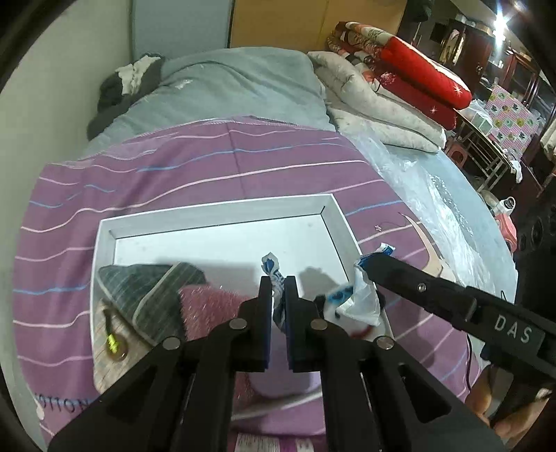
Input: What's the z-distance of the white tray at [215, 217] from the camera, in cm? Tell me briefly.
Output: 22 cm or so.
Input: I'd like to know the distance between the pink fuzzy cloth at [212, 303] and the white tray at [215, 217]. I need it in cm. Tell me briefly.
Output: Around 11 cm.
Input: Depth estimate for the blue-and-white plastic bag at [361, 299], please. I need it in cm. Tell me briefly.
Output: About 16 cm from the camera.
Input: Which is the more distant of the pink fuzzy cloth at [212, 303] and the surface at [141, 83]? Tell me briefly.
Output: I think the surface at [141, 83].
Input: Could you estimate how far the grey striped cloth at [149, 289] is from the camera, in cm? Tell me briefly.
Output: The depth is 14 cm.
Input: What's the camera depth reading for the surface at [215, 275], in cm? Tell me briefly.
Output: 20 cm from the camera.
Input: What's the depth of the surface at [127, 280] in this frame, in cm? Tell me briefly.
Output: 13 cm or so.
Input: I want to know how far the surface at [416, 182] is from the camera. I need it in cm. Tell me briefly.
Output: I'd estimate 36 cm.
